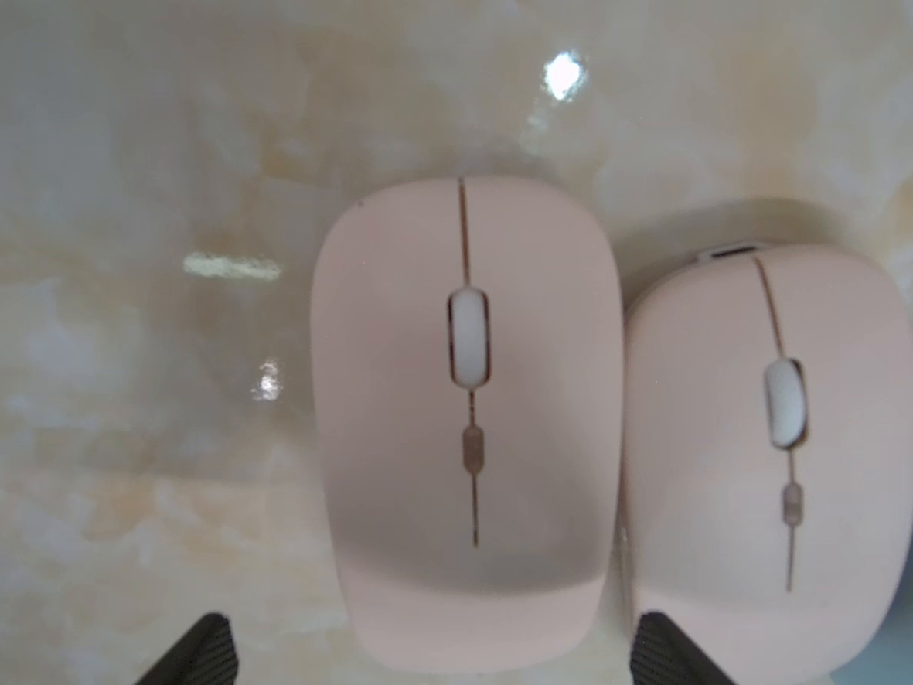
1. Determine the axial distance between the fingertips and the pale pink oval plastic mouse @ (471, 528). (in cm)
1.1
